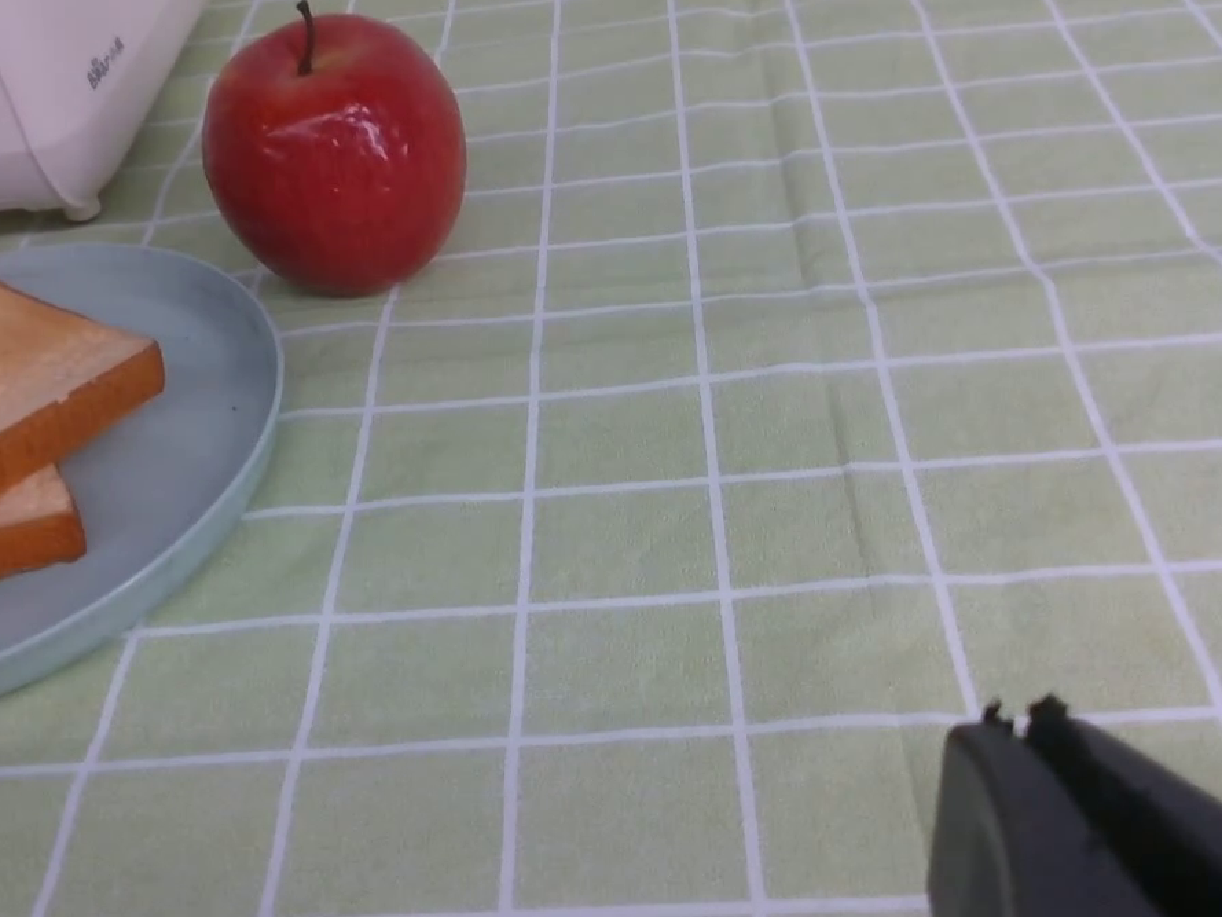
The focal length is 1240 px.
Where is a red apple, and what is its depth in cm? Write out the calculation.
Position in the image: (336, 142)
Edge pixels: (235, 235), (440, 71)
Apparent span = √((440 - 235)² + (235 - 71)²) = 263 px
Actual span ≈ 7.8 cm
Distance = focal length · actual span / apparent span = 1240 · 7.8 / 263 = 36.8 cm
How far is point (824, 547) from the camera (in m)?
0.292
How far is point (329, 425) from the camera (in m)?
0.354
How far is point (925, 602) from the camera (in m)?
0.276
